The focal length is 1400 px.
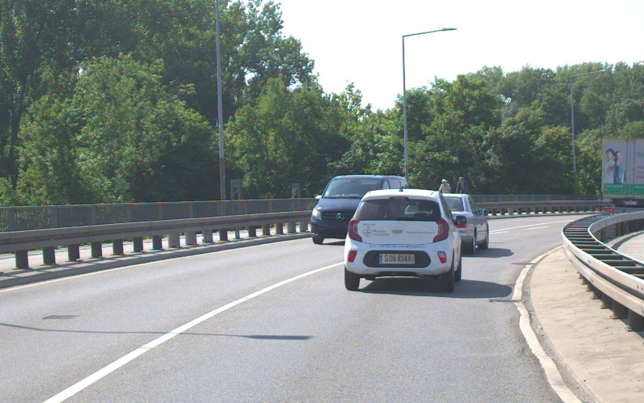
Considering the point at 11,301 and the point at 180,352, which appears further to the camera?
the point at 11,301

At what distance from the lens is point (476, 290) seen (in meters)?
20.3

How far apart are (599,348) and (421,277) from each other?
7361 millimetres

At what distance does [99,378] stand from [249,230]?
27.1 m

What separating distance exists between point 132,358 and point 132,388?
174 centimetres

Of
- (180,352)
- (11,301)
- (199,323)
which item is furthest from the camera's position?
(11,301)

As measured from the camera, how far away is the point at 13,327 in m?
14.7

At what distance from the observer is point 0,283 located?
20180 mm

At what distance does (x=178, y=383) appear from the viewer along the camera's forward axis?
10.8 meters

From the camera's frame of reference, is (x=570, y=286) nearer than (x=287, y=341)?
No

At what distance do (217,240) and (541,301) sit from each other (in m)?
17.3

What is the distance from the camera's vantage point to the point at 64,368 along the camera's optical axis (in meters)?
11.5

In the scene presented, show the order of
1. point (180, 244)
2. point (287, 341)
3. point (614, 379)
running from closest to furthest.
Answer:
point (614, 379) < point (287, 341) < point (180, 244)

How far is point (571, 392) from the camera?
1023 cm

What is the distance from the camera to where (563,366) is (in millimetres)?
11555

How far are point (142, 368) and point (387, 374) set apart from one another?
2.00 metres

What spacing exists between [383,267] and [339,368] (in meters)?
8.01

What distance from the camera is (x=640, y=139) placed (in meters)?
60.3

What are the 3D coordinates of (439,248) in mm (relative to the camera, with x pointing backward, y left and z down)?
(-19544, -1648, 660)

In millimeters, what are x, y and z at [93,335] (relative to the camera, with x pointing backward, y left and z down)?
(-13973, 2284, 1325)

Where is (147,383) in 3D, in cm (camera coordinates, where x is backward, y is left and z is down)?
(-1064, 132, 137)

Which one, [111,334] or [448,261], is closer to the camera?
[111,334]

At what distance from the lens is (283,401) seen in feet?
32.4
